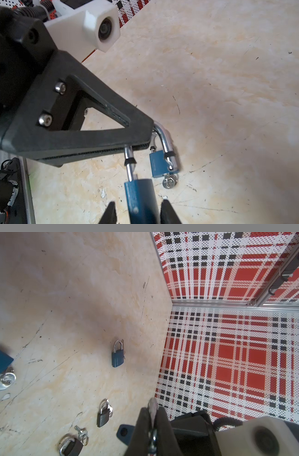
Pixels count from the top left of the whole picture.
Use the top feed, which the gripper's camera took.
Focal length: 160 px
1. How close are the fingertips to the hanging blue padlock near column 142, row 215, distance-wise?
1.5 cm.
